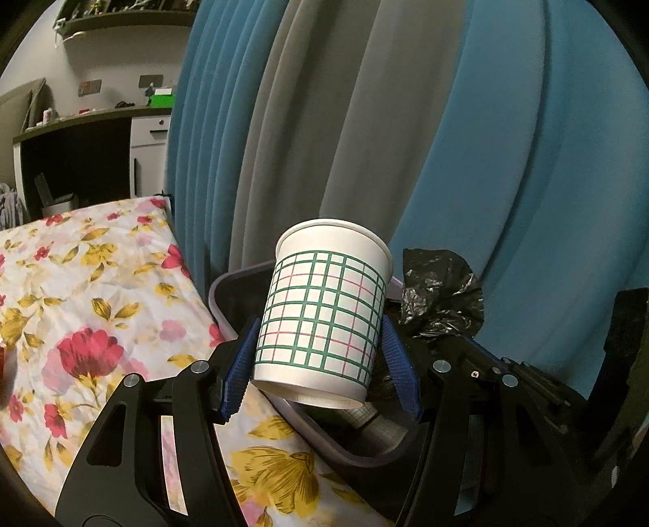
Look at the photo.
(1) how far away is the surface at (310, 346) from the camera in this shot
(Unit: cm)
Solution: about 7.8 cm
(2) Depth to the purple bin, please. (Unit: cm)
Write "can't see it" for anything that's not in the picture.
Solution: about 24.0 cm
(3) Say which is more distant from the camera: the green grid or the surface at (261, 451). Write "can't see it" for anything that's not in the picture.
Solution: the surface at (261, 451)
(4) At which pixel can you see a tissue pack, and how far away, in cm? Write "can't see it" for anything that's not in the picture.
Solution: can't see it
